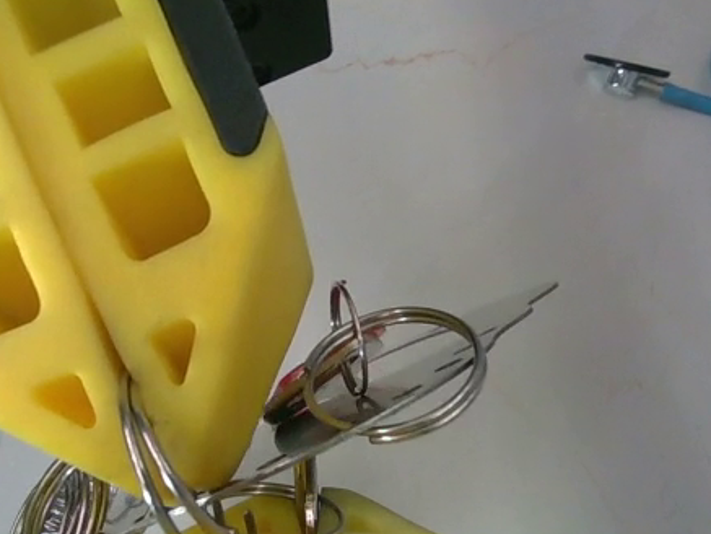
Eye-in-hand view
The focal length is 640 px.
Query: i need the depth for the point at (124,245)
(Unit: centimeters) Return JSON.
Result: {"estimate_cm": 6.9}
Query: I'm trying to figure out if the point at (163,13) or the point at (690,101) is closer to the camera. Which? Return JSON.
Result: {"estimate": "point at (163,13)"}
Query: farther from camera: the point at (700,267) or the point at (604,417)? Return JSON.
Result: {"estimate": "point at (700,267)"}
